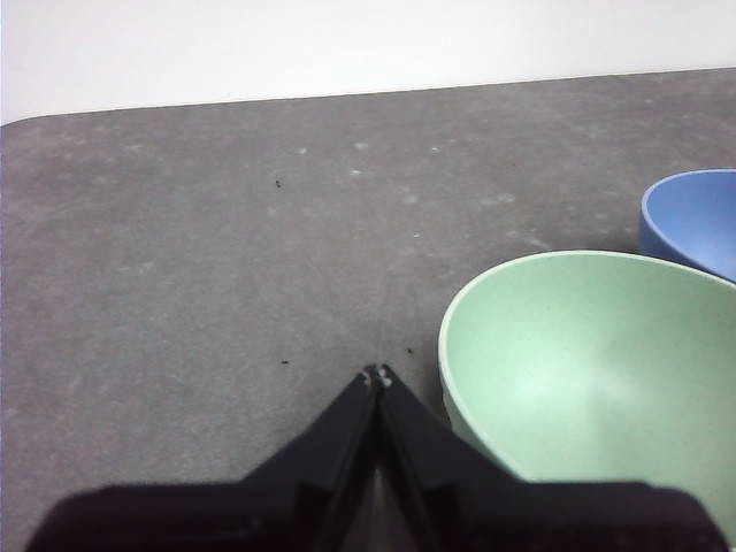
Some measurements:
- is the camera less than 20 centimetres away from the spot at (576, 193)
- No.
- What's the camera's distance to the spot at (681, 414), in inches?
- Approx. 9.5 inches.
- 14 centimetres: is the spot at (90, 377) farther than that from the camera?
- Yes.
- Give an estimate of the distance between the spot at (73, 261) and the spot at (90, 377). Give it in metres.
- Approx. 0.141 metres.
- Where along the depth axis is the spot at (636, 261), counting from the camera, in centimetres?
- Approx. 25.3 centimetres.
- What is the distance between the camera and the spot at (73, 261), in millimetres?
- Approx. 403 millimetres.
